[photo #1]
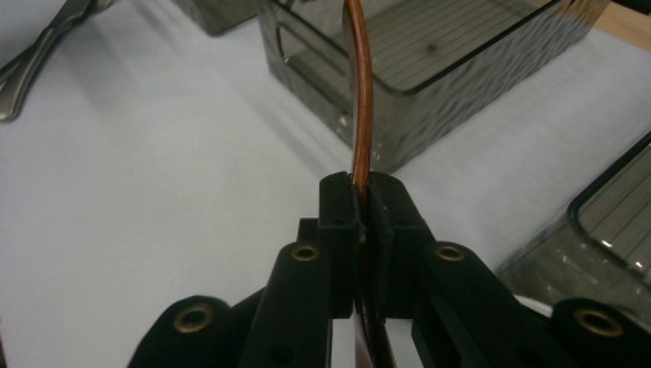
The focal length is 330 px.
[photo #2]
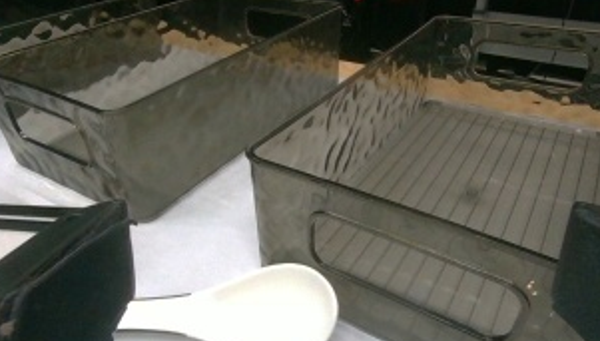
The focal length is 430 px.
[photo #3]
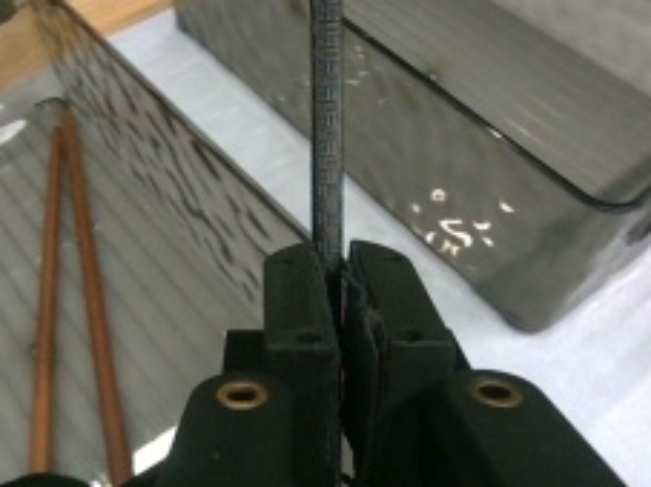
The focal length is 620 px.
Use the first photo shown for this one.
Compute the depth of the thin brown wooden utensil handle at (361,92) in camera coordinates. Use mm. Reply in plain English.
Depth: 96 mm.
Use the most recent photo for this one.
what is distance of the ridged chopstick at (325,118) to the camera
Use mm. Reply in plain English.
107 mm from the camera.
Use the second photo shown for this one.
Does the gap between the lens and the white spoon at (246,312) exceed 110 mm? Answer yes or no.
yes
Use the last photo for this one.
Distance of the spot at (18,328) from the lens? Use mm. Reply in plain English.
The depth is 232 mm.
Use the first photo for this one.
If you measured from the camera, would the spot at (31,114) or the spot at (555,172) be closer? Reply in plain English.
The closer one is the spot at (555,172).
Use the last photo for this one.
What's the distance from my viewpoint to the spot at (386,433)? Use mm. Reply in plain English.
I'd estimate 79 mm.
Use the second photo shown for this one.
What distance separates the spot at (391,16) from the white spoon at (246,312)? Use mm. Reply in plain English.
Approximately 2001 mm.
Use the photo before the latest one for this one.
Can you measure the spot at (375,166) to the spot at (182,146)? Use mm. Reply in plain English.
I get 133 mm.
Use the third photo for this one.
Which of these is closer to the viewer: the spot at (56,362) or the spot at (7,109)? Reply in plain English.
The spot at (56,362) is nearer.
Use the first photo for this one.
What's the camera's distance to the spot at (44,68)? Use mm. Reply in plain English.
Around 305 mm.
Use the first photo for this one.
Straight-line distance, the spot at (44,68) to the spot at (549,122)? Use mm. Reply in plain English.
My estimate is 434 mm.
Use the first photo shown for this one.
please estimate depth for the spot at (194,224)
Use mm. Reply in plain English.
About 213 mm from the camera.
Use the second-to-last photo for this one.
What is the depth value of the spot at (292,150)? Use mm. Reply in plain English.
Depth: 215 mm.
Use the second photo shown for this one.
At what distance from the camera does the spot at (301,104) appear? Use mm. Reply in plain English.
About 383 mm.
